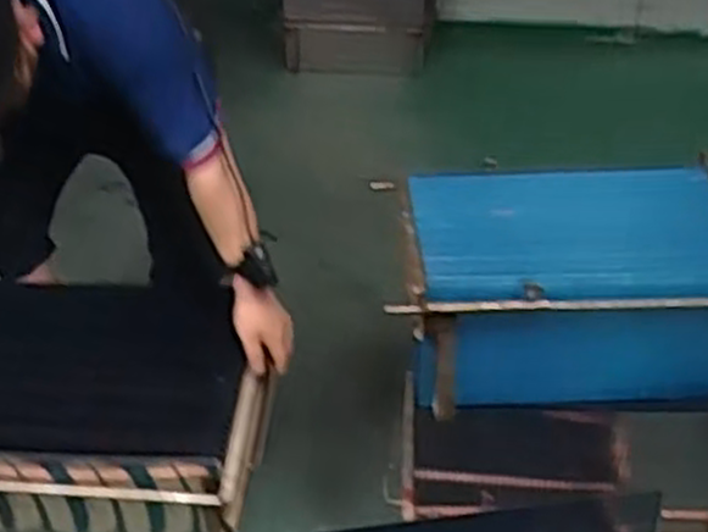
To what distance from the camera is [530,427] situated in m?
1.643

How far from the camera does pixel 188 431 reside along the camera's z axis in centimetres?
169.1

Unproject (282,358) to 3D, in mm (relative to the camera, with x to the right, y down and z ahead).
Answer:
(-114, 146, 1516)

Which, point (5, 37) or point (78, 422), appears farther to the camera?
point (78, 422)

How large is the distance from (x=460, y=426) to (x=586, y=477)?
0.765 ft

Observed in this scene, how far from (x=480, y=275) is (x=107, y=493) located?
66.7cm

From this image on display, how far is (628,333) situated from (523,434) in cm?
40.3

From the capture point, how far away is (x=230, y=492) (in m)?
1.404

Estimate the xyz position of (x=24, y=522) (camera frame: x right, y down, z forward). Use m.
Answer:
(-0.532, 0.415, 1.568)

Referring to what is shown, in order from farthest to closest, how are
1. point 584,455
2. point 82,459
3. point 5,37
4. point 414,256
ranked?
point 584,455, point 82,459, point 414,256, point 5,37

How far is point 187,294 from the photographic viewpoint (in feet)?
5.758

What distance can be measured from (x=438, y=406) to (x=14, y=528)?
752mm

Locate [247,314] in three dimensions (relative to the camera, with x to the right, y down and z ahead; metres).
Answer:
(-0.164, 0.075, 1.489)

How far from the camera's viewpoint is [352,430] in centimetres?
196.2

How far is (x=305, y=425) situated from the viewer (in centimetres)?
198.7

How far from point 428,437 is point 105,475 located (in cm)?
55.7

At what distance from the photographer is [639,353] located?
4.338ft

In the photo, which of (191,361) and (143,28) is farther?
(191,361)

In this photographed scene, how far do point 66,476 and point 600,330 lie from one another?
0.825 m

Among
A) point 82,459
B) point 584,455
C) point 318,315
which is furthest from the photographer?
point 318,315

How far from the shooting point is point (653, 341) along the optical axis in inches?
51.50

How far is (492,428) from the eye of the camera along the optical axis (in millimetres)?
1654

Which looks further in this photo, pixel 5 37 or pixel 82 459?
pixel 82 459
